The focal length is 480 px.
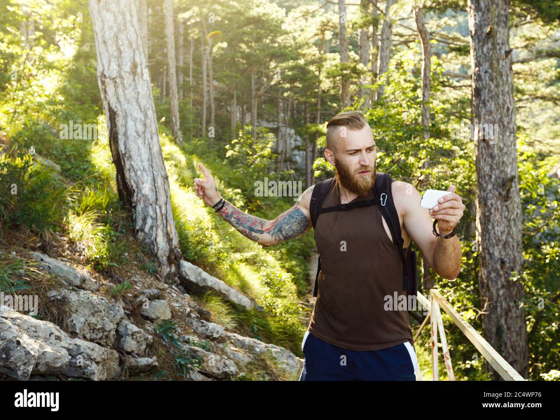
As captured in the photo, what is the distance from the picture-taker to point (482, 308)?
33.9ft

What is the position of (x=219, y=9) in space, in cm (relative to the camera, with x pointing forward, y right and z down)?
(2903, -367, -1221)

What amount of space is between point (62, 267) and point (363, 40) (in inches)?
949

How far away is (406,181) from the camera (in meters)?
13.5

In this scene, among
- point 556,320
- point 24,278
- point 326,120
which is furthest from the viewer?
point 326,120

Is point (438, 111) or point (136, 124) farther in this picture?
point (438, 111)

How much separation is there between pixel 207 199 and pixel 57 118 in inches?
326

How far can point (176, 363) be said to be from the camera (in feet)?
16.9

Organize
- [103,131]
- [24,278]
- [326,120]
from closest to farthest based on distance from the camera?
1. [24,278]
2. [103,131]
3. [326,120]

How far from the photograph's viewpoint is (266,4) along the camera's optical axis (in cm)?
3001

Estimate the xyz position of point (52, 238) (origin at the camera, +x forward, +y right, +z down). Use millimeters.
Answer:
(5700, -2736, 340)

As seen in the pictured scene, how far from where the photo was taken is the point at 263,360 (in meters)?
6.33

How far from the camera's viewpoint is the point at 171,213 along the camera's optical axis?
7.42 m

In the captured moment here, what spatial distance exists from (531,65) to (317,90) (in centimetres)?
1612

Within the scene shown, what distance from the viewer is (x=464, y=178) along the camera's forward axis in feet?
38.2

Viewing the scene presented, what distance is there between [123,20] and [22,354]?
5263 mm

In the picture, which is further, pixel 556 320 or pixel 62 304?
pixel 556 320

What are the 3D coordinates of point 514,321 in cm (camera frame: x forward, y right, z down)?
(981, 482, 230)

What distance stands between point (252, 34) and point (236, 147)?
12393 mm

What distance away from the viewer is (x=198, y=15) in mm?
29464

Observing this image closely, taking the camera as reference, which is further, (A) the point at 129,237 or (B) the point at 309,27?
(B) the point at 309,27

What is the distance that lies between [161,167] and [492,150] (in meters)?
6.67

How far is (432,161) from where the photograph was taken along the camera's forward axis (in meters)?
13.6
